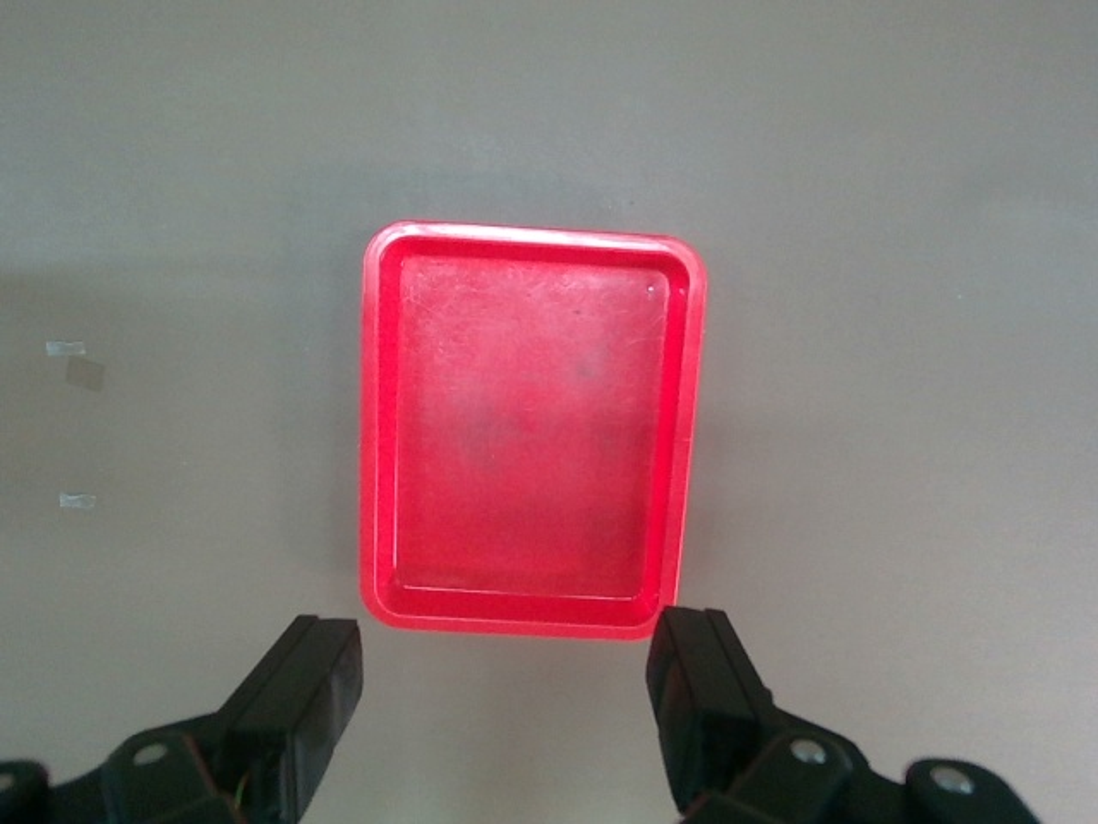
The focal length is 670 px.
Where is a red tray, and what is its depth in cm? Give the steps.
Pixel: (532, 356)
Edge pixels: (516, 632), (537, 231)
Apparent size = √((537 − 516)² + (632 − 231)²) = 402 px
Physical size ≈ 32.9 cm
Depth = focal length × physical size / apparent size = 670 × 32.9 / 402 = 54.8 cm
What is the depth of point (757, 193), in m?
0.528
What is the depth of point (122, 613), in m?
0.586
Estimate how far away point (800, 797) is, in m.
0.115
